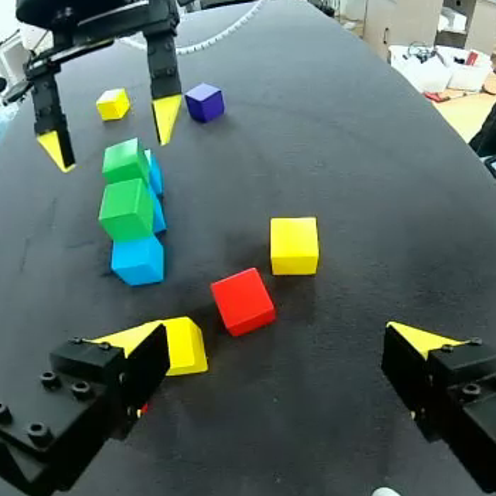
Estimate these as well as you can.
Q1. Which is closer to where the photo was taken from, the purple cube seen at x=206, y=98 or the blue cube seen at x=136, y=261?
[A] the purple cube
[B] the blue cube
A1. [B] the blue cube

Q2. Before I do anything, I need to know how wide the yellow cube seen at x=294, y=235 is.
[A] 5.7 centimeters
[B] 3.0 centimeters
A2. [B] 3.0 centimeters

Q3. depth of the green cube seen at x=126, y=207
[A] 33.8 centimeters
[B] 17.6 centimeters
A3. [B] 17.6 centimeters

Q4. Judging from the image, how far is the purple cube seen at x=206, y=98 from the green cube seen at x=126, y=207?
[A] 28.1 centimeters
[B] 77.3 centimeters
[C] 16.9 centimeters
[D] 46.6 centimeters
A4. [C] 16.9 centimeters

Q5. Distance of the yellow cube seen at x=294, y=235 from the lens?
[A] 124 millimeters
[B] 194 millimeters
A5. [B] 194 millimeters

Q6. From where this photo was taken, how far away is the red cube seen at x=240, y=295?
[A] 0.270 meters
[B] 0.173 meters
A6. [B] 0.173 meters

